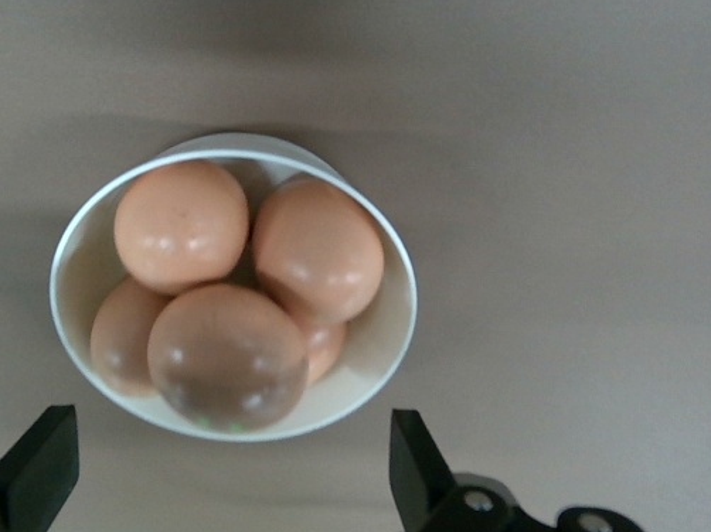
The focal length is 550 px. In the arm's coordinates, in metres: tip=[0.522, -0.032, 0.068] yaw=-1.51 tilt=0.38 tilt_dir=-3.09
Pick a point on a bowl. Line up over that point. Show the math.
Bowl: at (88, 269)
Going straight down, the gripper lands at: (239, 422)
Offset right in the picture: about -0.055 m
Offset up in the picture: about 0.025 m
Picture right, in the arm's axes = (cos(yaw), sin(yaw)) = (cos(-1.51), sin(-1.51)) = (0.061, -0.998)
Picture up, in the arm's axes = (-sin(yaw), cos(yaw)) = (0.998, 0.061)
Move = offset right * picture right + offset up * picture up = -0.055 * (0.061, -0.998) + 0.025 * (0.998, 0.061) = (0.022, 0.056) m
Goal = tip + move = (0.522, -0.032) + (0.022, 0.056) = (0.544, 0.024) m
Distance to move = sqrt(0.022^2 + 0.056^2) = 0.060 m
Lined up before moving (within 0.02 m)? 0.060 >= 0.02, so no
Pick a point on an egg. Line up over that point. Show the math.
Egg: at (181, 217)
Going straight down, the gripper lands at: (239, 422)
Offset right in the picture: about -0.016 m
Offset up in the picture: about 0.056 m
Picture right, in the arm's axes = (cos(yaw), sin(yaw)) = (cos(-1.51), sin(-1.51)) = (0.061, -0.998)
Picture up, in the arm's axes = (-sin(yaw), cos(yaw)) = (0.998, 0.061)
Move = offset right * picture right + offset up * picture up = -0.016 * (0.061, -0.998) + 0.056 * (0.998, 0.061) = (0.055, 0.019) m
Goal = tip + move = (0.522, -0.032) + (0.055, 0.019) = (0.577, -0.013) m
Distance to move = sqrt(0.055^2 + 0.019^2) = 0.058 m
Lined up before moving (within 0.02 m)? 0.058 >= 0.02, so no
